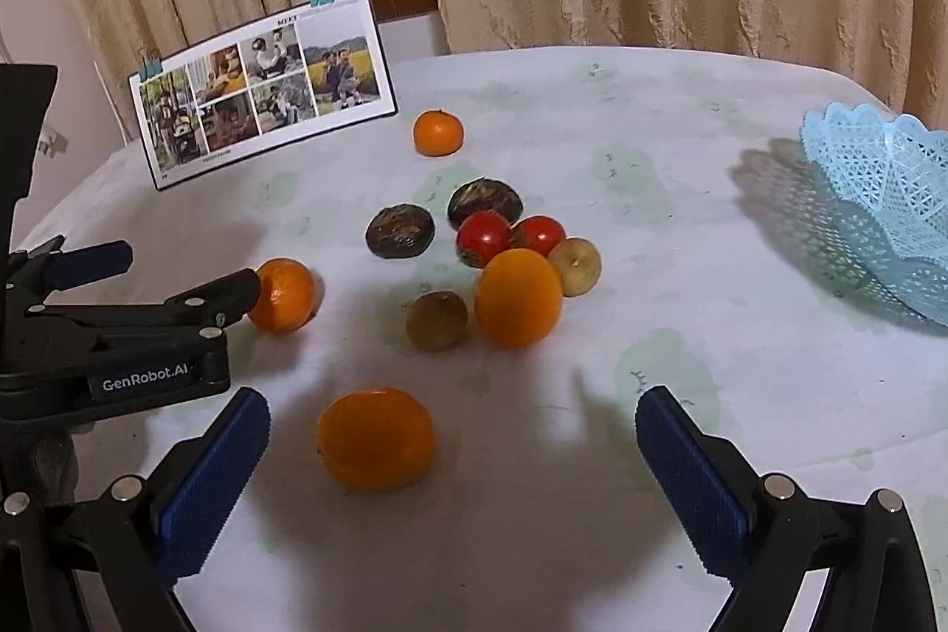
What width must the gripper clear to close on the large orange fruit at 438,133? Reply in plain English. I'd estimate 1.5 inches.
